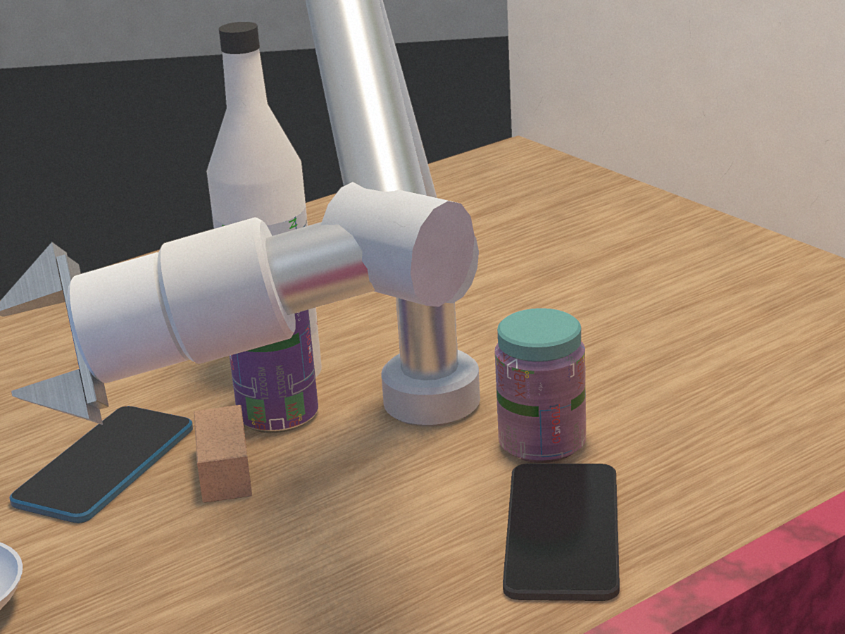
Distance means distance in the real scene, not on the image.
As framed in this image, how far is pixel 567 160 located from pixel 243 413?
639mm

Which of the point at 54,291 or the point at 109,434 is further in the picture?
the point at 109,434

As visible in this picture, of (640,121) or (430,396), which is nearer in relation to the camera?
(430,396)

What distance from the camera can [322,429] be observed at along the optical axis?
123.3 cm

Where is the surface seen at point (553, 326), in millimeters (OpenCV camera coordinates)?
(97, 7, 1145)

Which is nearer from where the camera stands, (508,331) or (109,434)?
(508,331)

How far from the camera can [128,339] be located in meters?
0.851

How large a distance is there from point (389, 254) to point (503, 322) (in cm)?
32.9

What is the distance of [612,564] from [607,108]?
29.65 inches

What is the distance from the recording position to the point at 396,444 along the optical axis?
1.205 m

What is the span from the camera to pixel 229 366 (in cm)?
133.8

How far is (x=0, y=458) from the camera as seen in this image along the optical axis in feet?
4.010

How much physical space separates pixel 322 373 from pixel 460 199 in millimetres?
396

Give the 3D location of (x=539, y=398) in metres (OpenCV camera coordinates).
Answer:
(0.086, 0.060, 1.137)

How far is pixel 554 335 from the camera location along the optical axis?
1.132 meters

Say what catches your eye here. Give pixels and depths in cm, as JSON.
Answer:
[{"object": "jar", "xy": [541, 385], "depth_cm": 113.2}]

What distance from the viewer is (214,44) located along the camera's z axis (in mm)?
4403

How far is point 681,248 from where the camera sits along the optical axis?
1.504 metres
